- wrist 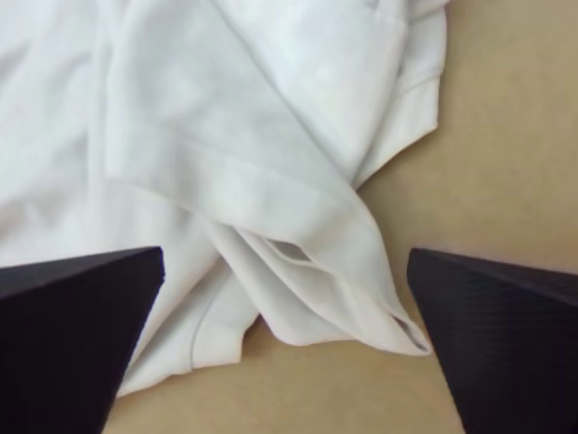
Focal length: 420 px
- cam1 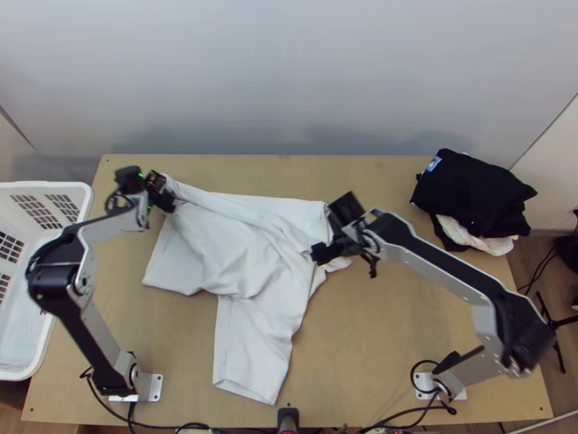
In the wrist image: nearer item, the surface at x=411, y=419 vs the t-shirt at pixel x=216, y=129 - the t-shirt at pixel x=216, y=129
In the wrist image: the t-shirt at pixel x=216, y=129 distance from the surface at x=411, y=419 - 16.3 cm
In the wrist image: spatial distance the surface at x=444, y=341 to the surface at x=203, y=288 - 12.2 cm
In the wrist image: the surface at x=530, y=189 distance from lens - 18.4 cm
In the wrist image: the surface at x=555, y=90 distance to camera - 18.5 cm
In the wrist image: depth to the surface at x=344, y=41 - 15.6 cm
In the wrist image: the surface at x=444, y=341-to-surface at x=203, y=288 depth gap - 9.5 cm
